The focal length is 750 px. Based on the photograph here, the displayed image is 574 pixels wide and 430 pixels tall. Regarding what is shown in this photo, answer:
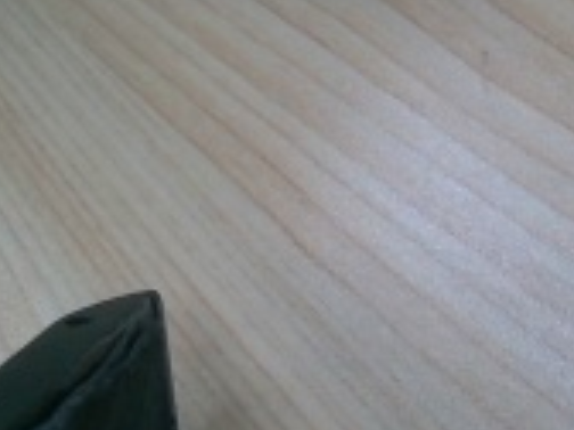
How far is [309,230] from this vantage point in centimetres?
11.8

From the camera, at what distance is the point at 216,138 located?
0.131 meters

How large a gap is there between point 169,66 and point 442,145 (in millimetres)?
52

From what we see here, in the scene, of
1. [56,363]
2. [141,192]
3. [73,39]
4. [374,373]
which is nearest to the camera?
[56,363]

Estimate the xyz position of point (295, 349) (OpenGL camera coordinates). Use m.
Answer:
(0.002, -0.020, -0.108)

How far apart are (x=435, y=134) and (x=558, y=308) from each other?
0.037 meters

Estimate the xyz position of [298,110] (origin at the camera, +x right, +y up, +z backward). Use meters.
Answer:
(0.003, 0.018, -0.131)

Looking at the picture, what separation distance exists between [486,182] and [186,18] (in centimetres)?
6.5

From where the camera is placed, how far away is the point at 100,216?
12.6 centimetres

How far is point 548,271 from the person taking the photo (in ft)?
0.355

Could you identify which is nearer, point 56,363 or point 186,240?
point 56,363

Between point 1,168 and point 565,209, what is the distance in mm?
92

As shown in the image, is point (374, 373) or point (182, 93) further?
point (182, 93)

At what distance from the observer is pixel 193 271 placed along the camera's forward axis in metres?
0.118

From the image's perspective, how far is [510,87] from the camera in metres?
0.128

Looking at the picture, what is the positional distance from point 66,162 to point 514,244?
75 mm

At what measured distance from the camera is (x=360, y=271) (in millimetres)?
113

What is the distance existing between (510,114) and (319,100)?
33 mm

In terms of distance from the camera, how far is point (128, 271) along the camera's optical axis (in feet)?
0.392

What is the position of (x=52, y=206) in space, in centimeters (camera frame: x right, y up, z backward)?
(-3.6, 0.1, -12.8)

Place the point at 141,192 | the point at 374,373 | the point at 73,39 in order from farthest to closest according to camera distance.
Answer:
the point at 73,39 > the point at 141,192 > the point at 374,373

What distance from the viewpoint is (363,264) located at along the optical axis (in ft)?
0.373

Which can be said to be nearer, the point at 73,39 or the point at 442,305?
the point at 442,305
